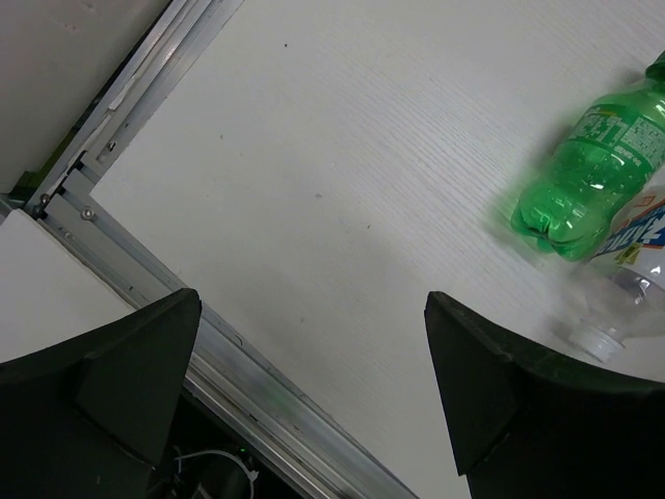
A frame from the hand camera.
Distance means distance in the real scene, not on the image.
[request] Say how far the spot at 415,219 is from the spot at 338,456.
[reply] 0.214 metres
[request] Is the spot at 193,56 at less than 0.17 metres from the camera? Return a boolean.
[reply] False
[request] What distance separates the spot at 564,282 from the camera?
[reply] 0.321 metres
[request] Let me know whether the spot at 370,253 is farther from the camera than 0.14 metres. Return a boolean.
[reply] True
